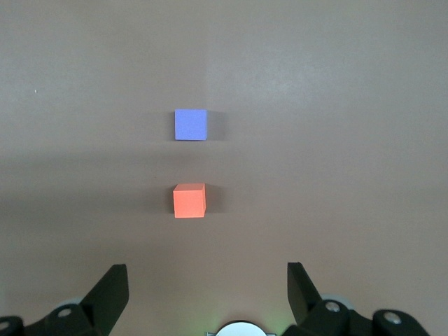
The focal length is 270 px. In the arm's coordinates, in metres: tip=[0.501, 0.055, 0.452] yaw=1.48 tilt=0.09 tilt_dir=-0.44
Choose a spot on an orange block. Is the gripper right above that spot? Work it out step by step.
Orange block: pixel (189, 201)
Going straight down, the gripper lands at: (224, 156)
Gap right in the image ≈ -0.074 m
Gap up in the image ≈ -0.086 m
Image right, in the arm's axes = (cos(yaw), sin(yaw)) = (cos(1.48), sin(1.48)) = (0.091, 0.996)
Image up, in the arm's axes = (-sin(yaw), cos(yaw)) = (-0.996, 0.091)
Move = gap right × image right + gap up × image up = -0.074 × (0.091, 0.996) + (-0.086) × (-0.996, 0.091) = (0.079, -0.082) m
Goal = tip + move = (0.501, 0.055) + (0.079, -0.082) = (0.580, -0.027) m
Distance to move = √(0.079² + (-0.082)²) = 0.114 m
Lined up (within 0.02 m)? 0.114 ≥ 0.02, so no
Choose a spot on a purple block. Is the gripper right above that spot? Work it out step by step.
Purple block: pixel (190, 124)
Going straight down, the gripper lands at: (224, 156)
Gap right in the image ≈ -0.065 m
Gap up in the image ≈ 0.073 m
Image right, in the arm's axes = (cos(yaw), sin(yaw)) = (cos(1.48), sin(1.48)) = (0.091, 0.996)
Image up, in the arm's axes = (-sin(yaw), cos(yaw)) = (-0.996, 0.091)
Move = gap right × image right + gap up × image up = -0.065 × (0.091, 0.996) + 0.073 × (-0.996, 0.091) = (-0.079, -0.058) m
Goal = tip + move = (0.501, 0.055) + (-0.079, -0.058) = (0.422, -0.003) m
Distance to move = √((-0.079)² + (-0.058)²) = 0.098 m
Lined up (within 0.02 m)? 0.098 ≥ 0.02, so no
